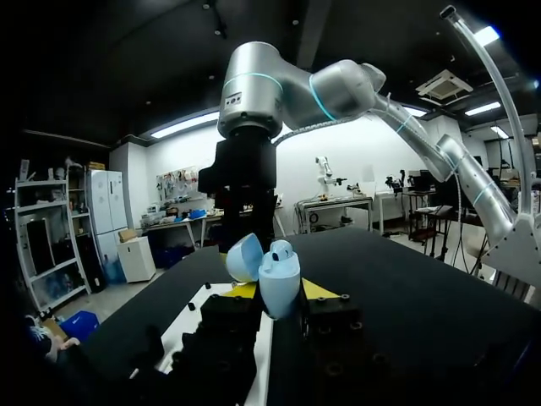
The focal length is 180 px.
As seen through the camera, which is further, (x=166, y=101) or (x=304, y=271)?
(x=166, y=101)

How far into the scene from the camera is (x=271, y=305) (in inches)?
3.86

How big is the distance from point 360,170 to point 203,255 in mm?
3132

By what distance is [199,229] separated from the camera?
114.01 inches

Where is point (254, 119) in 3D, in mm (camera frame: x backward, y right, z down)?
(-205, -37, -120)

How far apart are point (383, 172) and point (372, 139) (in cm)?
70.8

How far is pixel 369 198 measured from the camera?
227.8 centimetres

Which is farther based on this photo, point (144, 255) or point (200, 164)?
point (200, 164)

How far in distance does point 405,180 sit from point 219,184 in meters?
3.817

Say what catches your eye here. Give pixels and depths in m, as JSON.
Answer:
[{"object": "case", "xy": [279, 282], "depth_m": 0.094}]

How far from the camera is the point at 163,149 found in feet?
9.864

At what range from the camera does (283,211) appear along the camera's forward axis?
3.067 m

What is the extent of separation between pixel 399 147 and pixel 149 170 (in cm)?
540.5

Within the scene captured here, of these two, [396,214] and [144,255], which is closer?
[144,255]

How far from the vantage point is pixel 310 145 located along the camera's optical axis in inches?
118.99

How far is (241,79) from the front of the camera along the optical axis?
19.6cm

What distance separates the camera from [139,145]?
275.8cm

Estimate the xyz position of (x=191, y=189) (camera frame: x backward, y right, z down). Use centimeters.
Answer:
(-301.7, -171.5, -45.0)
